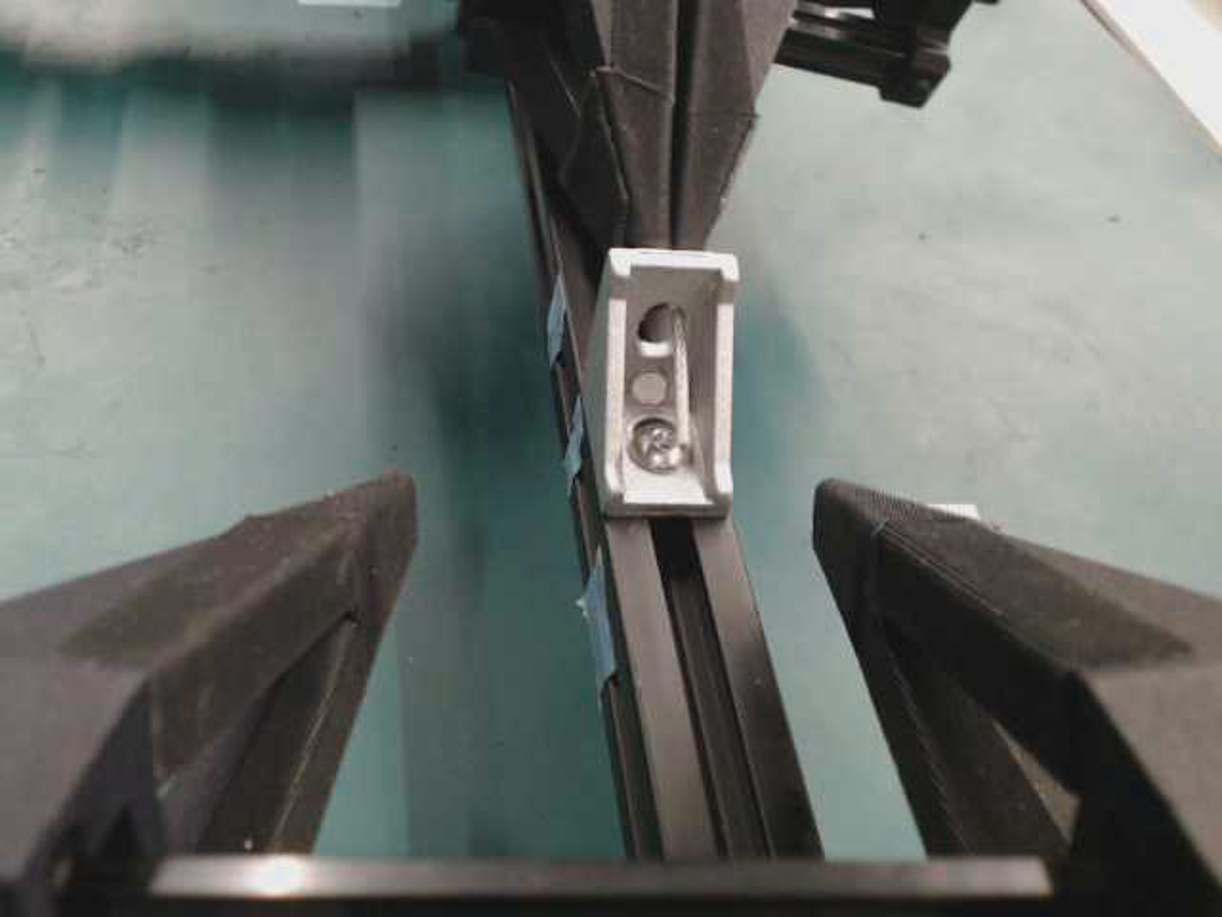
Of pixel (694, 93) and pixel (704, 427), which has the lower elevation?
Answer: pixel (704, 427)
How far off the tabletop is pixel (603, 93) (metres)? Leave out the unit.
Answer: 0.070
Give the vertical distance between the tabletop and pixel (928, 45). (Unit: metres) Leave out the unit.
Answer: 0.066
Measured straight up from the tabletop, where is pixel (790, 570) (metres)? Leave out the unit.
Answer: 0.000
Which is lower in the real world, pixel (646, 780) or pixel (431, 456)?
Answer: pixel (431, 456)
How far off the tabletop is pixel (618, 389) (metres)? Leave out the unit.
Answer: 0.047
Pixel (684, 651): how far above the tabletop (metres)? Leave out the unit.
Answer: 0.032
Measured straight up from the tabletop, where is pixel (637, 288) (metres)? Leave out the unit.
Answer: 0.058
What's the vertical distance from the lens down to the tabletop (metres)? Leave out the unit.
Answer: 0.164
